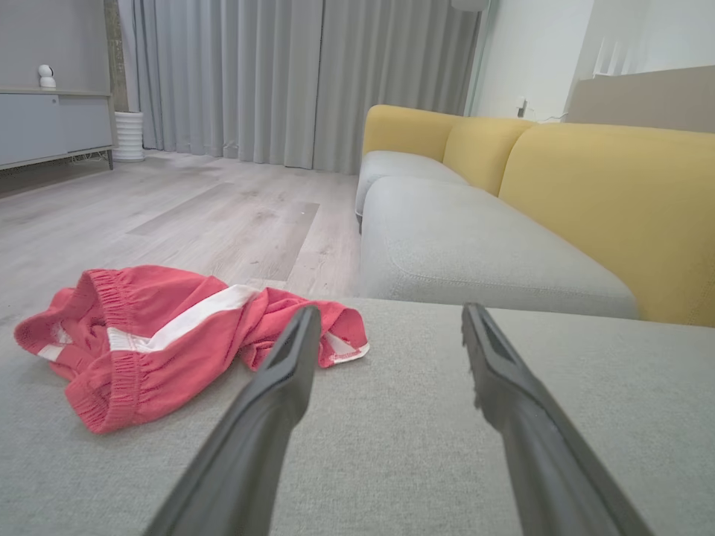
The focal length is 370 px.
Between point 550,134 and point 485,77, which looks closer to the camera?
point 550,134

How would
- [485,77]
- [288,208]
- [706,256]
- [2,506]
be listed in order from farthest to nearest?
[485,77] → [288,208] → [706,256] → [2,506]

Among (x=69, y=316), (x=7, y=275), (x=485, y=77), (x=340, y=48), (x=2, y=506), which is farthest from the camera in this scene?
(x=340, y=48)

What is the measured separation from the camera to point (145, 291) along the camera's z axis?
0.996 ft

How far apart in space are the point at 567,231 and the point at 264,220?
58.42 inches

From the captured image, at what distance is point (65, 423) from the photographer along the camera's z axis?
0.266m

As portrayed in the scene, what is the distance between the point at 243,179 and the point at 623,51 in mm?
2531

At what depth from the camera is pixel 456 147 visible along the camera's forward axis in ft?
8.098

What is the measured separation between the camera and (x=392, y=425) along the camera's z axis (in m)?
0.273

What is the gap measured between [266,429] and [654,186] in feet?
3.313

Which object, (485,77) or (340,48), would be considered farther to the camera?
(340,48)

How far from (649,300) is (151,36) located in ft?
13.859

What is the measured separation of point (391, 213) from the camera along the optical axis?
1052 mm

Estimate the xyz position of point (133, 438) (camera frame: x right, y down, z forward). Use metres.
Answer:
(-0.154, 0.118, 0.254)

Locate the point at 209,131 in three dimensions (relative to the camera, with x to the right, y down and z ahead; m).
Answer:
(-1.437, -1.337, 3.717)

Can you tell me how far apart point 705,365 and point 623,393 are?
0.176 m

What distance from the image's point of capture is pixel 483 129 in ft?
6.404

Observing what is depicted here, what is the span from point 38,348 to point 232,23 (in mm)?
3872

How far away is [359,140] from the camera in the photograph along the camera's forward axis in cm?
373.8

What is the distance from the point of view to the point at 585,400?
1.018 ft

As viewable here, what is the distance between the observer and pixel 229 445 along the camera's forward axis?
6.3cm

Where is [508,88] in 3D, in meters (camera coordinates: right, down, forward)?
(1.057, -1.260, 2.496)

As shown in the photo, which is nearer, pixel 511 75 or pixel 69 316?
pixel 69 316
